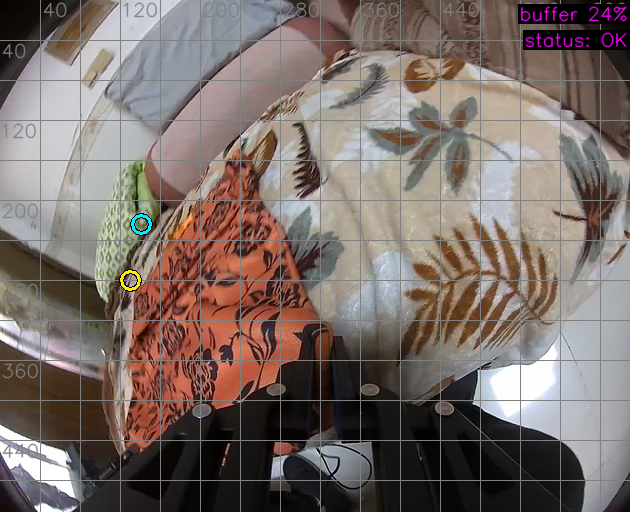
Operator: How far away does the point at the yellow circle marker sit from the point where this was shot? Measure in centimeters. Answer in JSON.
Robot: {"result_cm": 63.9}
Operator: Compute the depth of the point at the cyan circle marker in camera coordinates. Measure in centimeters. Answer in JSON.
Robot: {"result_cm": 63.0}
